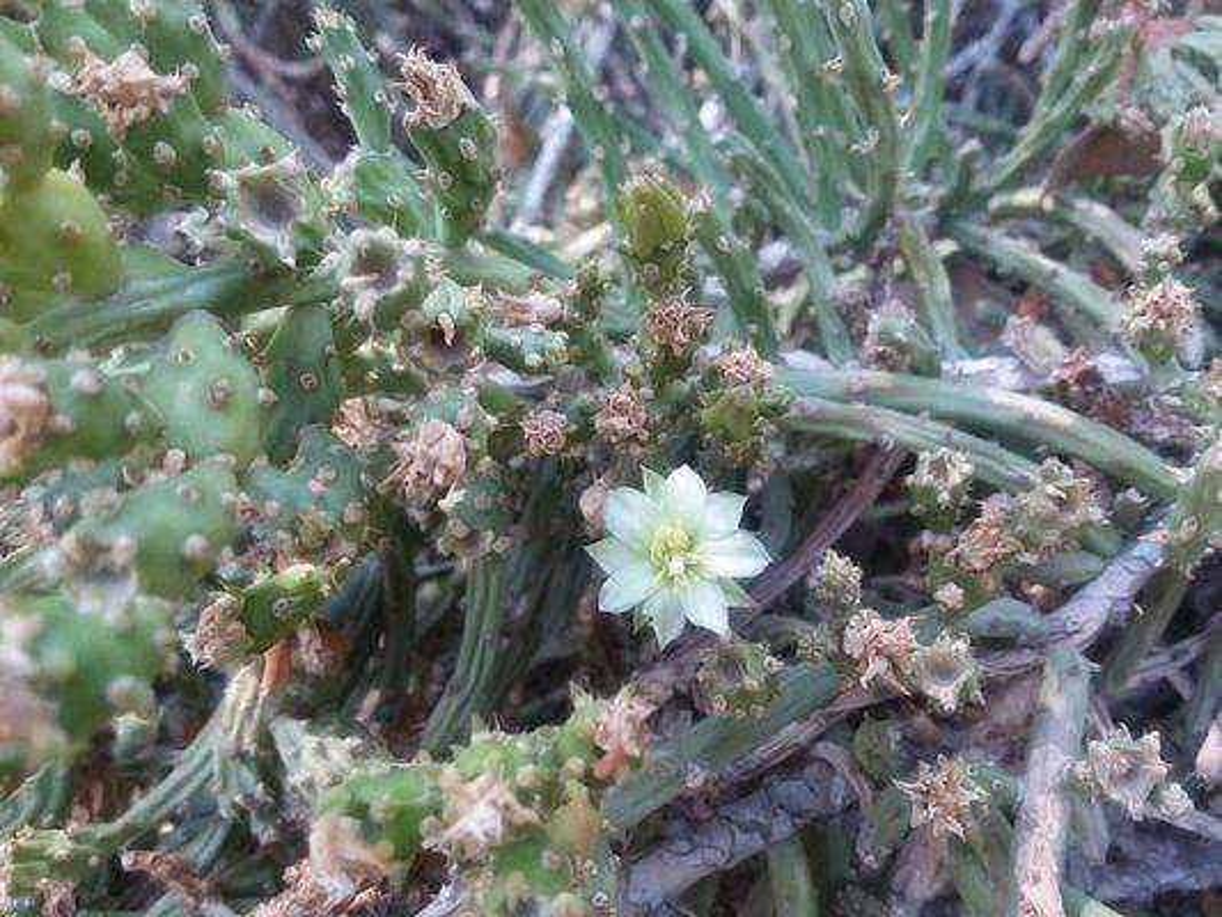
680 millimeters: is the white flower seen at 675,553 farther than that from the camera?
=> No.
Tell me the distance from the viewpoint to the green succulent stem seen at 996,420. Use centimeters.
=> Approximately 42.2 centimeters.
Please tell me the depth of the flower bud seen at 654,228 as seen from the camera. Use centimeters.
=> Approximately 37.9 centimeters.
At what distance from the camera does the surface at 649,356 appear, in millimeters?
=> Approximately 390 millimeters.
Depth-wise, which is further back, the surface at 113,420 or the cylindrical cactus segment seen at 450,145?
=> The cylindrical cactus segment seen at 450,145.
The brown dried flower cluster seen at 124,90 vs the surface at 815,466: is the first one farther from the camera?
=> No.
